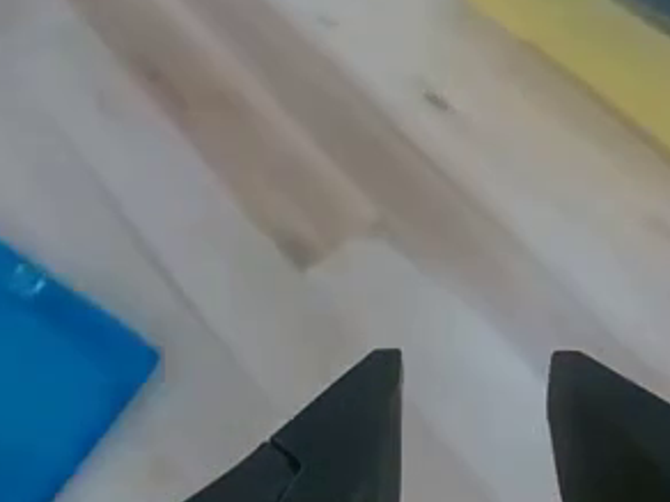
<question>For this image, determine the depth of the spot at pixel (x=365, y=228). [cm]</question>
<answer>33.4 centimetres or so.</answer>
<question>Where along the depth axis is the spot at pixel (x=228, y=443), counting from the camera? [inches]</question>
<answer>12.0 inches, roughly.</answer>
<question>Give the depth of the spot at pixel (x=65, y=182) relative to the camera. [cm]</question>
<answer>Looks like 37.2 centimetres.</answer>
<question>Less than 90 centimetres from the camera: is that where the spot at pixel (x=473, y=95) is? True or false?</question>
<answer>true</answer>
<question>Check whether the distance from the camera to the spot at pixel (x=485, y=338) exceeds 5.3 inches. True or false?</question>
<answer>true</answer>
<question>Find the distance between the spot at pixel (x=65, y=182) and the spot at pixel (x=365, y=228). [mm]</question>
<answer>That's roughly 150 millimetres.</answer>
